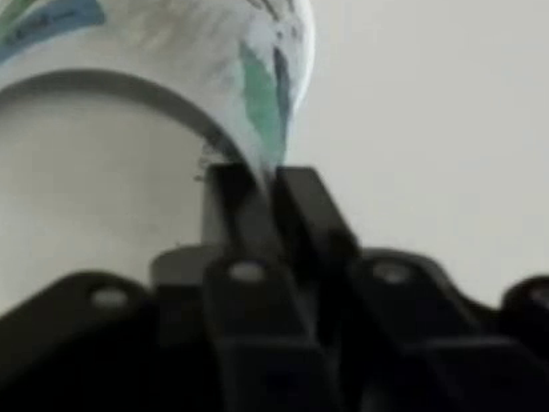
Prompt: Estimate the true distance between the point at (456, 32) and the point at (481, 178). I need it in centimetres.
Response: 7.3 centimetres

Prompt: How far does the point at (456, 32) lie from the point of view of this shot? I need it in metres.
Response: 0.453 metres

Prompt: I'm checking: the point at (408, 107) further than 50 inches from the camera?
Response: no

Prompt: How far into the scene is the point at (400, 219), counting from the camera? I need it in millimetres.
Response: 496 millimetres

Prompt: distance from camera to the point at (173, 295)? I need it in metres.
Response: 0.133 metres

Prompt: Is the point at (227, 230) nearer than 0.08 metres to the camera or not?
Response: no

